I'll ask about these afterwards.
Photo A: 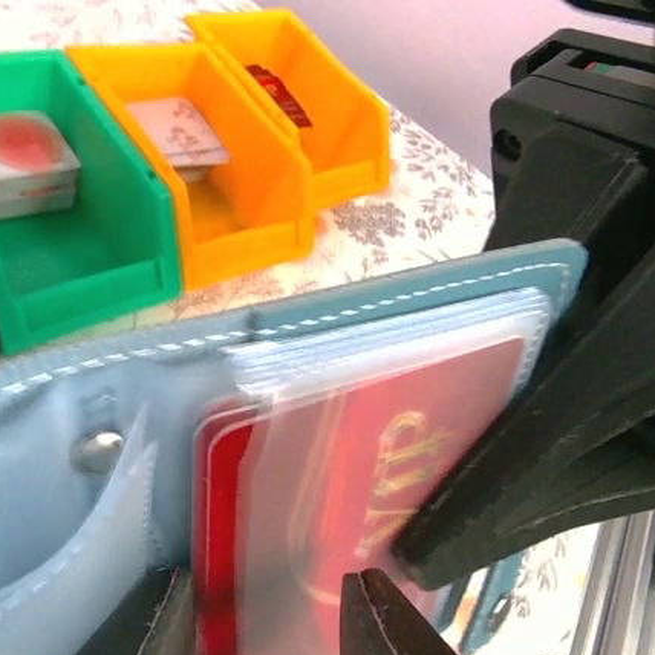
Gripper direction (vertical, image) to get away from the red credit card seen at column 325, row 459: down.
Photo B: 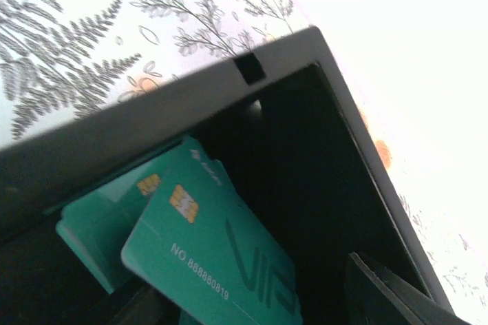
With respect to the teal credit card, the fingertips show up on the right side of the frame.
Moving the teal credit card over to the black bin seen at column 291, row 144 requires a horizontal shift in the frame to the right.
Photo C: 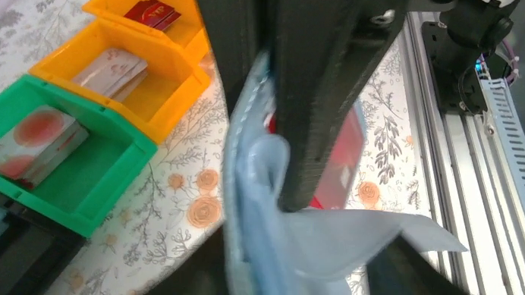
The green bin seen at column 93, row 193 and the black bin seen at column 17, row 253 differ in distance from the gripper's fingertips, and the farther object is the black bin.
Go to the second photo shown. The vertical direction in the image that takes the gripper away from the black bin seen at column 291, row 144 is down.
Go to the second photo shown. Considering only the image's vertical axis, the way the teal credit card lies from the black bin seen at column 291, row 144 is down.
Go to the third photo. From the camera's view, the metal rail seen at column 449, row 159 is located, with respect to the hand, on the right.
